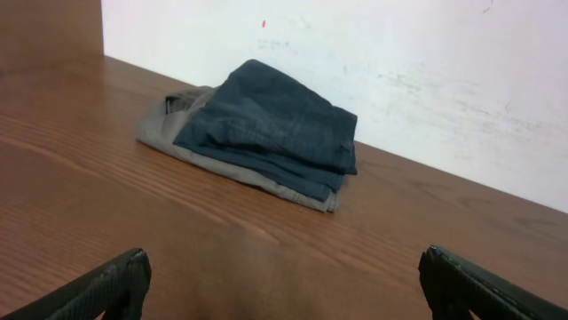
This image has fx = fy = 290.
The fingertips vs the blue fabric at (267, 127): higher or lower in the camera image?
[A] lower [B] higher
A
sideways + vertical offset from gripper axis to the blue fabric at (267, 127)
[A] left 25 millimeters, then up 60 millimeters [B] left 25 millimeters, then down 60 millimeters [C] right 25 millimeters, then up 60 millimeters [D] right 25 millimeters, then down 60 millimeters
B
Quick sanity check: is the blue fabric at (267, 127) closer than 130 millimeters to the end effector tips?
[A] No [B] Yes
A
